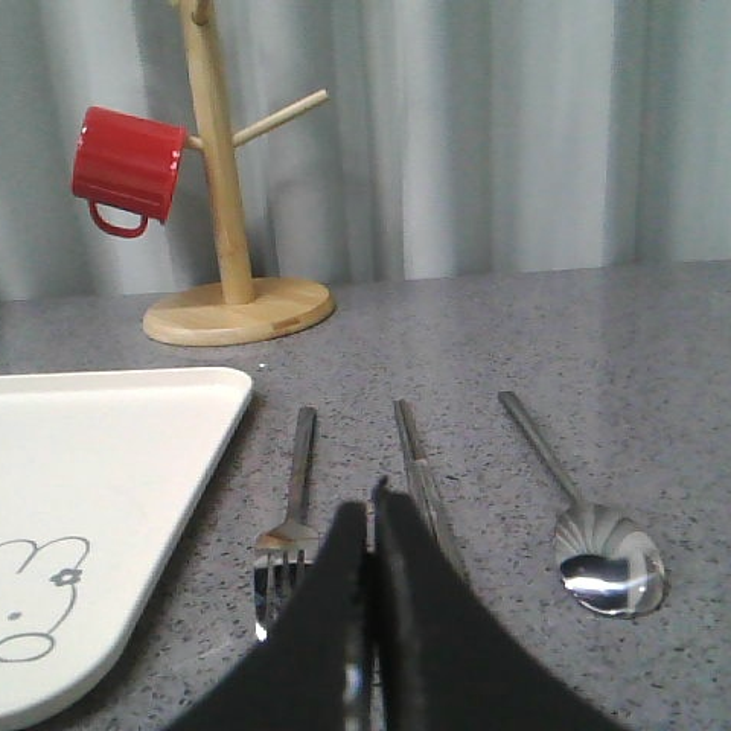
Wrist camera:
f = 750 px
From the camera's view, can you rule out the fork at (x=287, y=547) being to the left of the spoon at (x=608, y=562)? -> no
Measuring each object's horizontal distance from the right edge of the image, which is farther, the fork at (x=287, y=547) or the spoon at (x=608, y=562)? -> the fork
